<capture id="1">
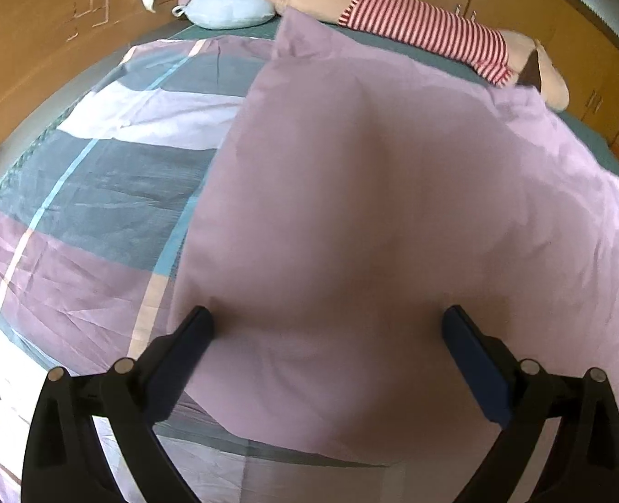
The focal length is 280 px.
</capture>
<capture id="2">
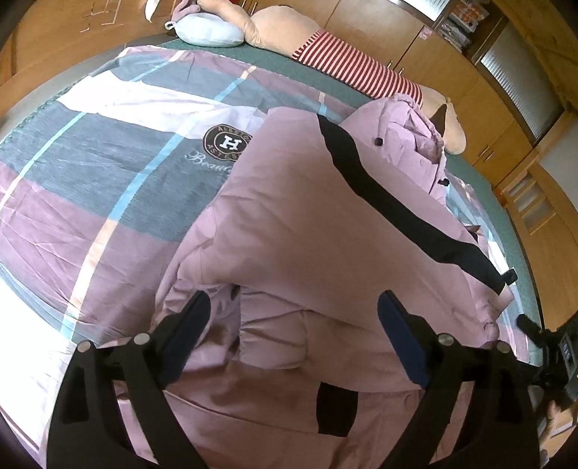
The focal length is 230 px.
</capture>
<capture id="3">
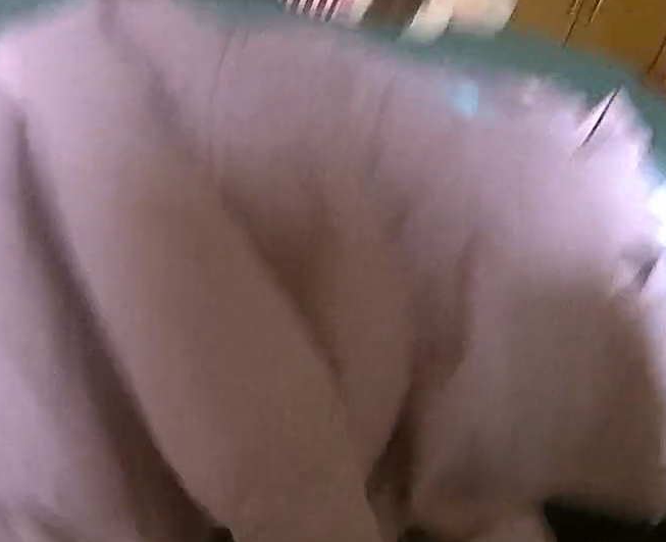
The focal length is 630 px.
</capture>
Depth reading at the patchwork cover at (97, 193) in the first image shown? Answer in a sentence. It's about 238 millimetres away.
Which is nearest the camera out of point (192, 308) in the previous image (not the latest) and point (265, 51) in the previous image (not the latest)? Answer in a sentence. Point (192, 308) in the previous image (not the latest) is in front.
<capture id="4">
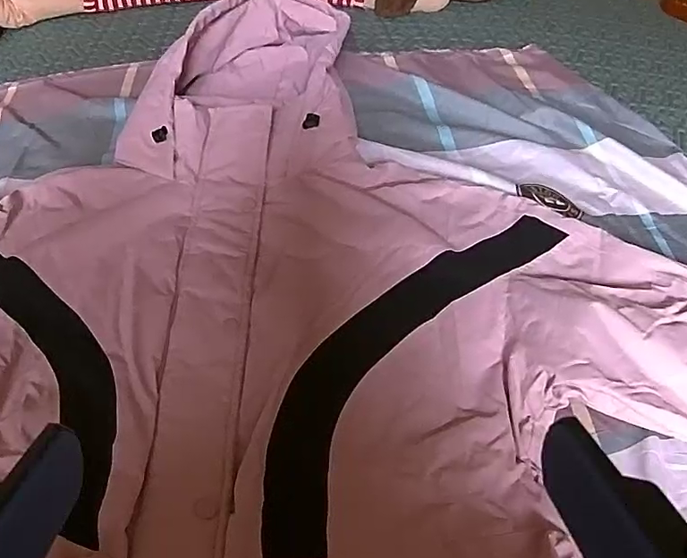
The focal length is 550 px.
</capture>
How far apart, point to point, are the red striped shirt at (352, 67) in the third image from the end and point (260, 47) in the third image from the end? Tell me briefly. Close to 348 millimetres.
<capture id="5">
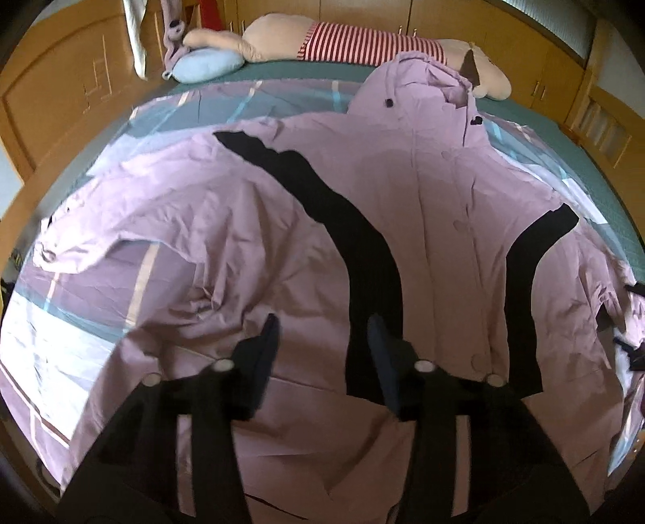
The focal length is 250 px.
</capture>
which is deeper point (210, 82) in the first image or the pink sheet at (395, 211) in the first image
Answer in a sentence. The farther one is point (210, 82) in the first image.
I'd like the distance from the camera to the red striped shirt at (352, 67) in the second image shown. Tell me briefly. 657 millimetres from the camera.
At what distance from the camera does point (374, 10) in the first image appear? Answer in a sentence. The camera is 565 millimetres from point (374, 10) in the first image.
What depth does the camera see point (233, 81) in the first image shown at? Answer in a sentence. I'd say 376 millimetres.
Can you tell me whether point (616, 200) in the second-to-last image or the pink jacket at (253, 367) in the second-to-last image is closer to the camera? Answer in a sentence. The pink jacket at (253, 367) in the second-to-last image is closer.
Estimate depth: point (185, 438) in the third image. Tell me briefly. About 144 millimetres.
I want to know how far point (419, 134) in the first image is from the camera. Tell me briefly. About 138 millimetres from the camera.
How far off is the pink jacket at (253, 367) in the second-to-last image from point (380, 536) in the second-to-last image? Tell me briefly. 160 millimetres
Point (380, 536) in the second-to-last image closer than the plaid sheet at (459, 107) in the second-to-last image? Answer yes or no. Yes.
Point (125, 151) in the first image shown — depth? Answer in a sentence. The camera is 273 millimetres from point (125, 151) in the first image shown.
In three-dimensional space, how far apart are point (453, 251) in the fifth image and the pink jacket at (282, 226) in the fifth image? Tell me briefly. About 170 millimetres apart.
